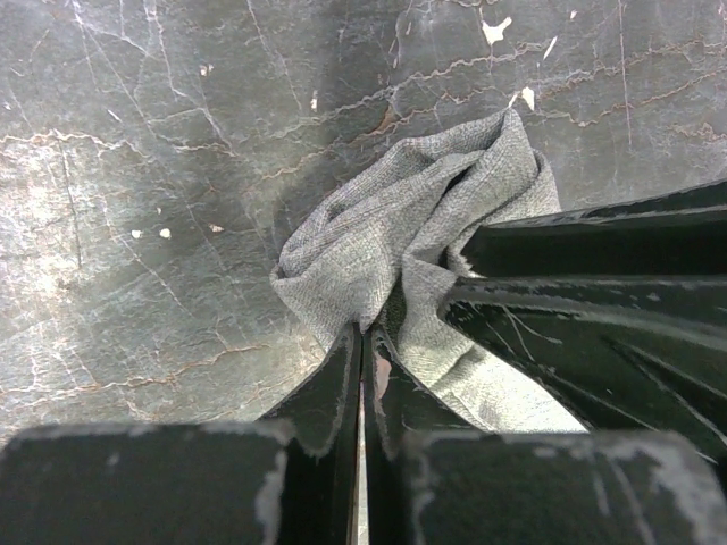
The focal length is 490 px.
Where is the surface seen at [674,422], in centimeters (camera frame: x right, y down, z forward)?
(5.8, 2.8, 9.0)

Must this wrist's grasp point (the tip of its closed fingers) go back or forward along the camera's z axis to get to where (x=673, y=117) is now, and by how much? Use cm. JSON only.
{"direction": "forward", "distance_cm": 4.3}

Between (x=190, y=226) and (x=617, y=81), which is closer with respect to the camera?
(x=190, y=226)

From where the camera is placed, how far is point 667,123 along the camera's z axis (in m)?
0.19

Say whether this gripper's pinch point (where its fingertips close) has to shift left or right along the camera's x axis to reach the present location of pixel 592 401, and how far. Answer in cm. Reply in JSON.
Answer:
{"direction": "right", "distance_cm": 4.8}

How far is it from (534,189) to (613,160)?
0.227 ft

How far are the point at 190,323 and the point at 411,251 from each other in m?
0.07

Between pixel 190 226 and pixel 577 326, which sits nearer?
pixel 577 326

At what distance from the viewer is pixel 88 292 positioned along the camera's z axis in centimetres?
13.4

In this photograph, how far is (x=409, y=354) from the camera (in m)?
0.14

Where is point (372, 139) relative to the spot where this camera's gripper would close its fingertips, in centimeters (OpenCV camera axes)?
(0.3, -6.0, 0.1)

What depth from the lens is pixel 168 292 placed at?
14.2 centimetres

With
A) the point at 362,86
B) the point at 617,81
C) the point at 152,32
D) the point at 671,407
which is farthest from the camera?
the point at 617,81

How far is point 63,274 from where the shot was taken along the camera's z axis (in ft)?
0.43

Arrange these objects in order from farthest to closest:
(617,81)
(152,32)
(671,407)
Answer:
(617,81), (152,32), (671,407)

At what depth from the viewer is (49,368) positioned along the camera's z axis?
0.447 feet

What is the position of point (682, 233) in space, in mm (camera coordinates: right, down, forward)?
(59, -7, 90)

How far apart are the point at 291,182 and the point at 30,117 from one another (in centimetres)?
6.6

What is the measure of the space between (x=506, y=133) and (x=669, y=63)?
0.10 meters

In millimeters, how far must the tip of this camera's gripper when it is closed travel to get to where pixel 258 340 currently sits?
34

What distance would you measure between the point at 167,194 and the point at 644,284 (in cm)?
11.6

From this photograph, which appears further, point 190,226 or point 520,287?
point 190,226

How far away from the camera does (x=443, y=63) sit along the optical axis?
151 millimetres

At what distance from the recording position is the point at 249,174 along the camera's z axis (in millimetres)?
140

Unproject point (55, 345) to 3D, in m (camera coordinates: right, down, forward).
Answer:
(-0.085, 0.020, 0.135)

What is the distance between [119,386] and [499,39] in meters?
0.16

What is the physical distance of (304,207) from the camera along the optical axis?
14.9 centimetres
